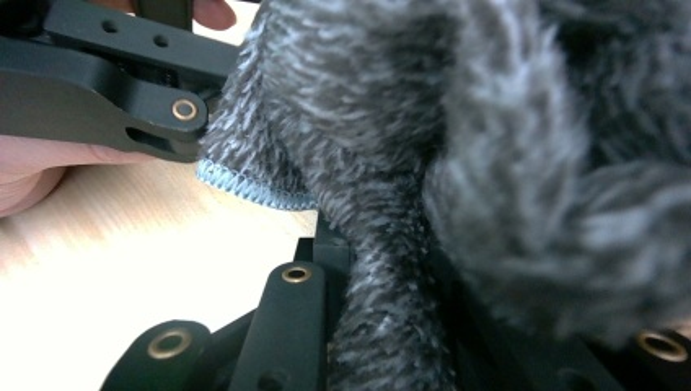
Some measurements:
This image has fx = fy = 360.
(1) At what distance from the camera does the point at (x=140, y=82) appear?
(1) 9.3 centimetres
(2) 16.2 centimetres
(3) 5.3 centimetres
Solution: (1) 9.3 centimetres
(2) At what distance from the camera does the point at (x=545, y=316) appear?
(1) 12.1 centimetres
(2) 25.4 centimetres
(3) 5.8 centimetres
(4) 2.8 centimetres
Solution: (3) 5.8 centimetres
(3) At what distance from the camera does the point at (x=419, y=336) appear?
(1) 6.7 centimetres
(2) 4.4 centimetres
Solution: (1) 6.7 centimetres
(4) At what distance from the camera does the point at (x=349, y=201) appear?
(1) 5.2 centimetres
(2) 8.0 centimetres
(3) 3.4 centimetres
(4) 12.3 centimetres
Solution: (2) 8.0 centimetres
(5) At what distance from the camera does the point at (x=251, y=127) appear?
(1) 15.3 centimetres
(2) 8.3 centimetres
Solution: (2) 8.3 centimetres
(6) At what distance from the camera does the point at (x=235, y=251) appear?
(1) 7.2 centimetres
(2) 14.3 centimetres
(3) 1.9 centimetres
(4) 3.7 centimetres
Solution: (2) 14.3 centimetres
